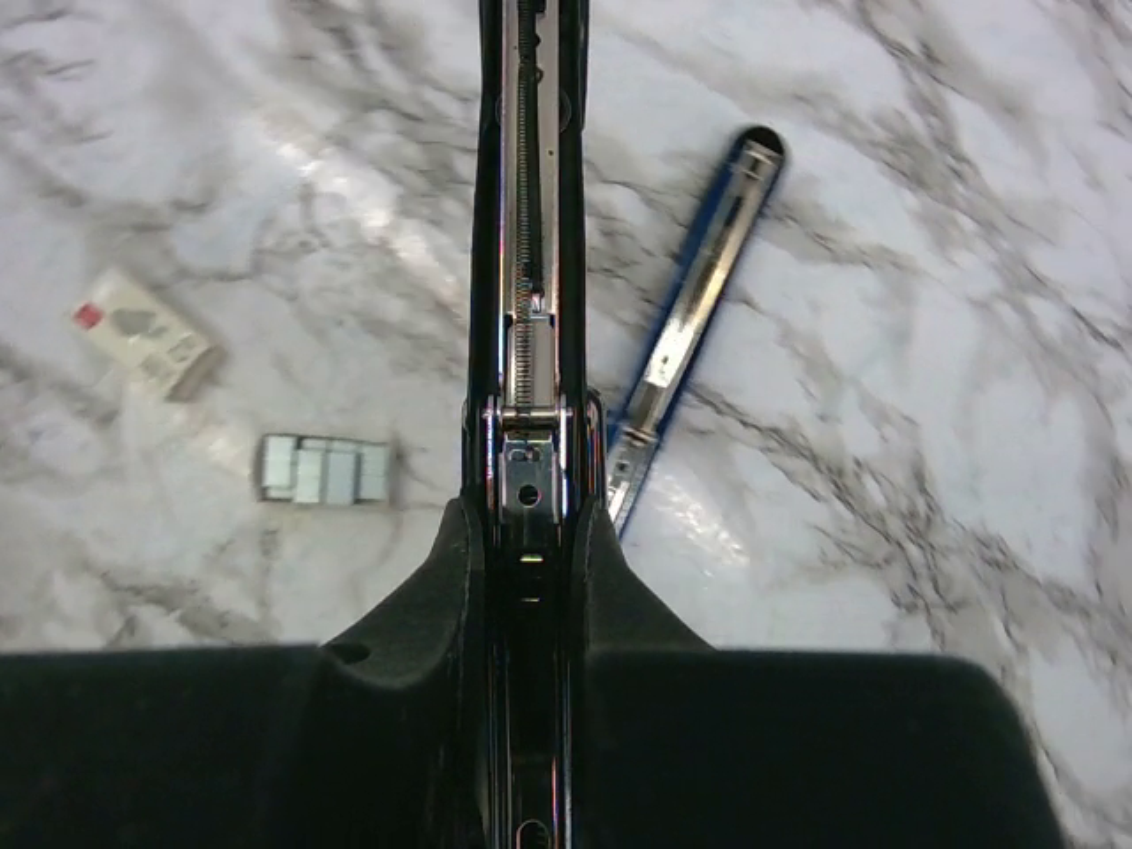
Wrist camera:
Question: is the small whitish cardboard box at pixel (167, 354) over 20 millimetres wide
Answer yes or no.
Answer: yes

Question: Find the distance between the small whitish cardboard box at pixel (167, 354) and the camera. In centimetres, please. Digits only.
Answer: 28.6

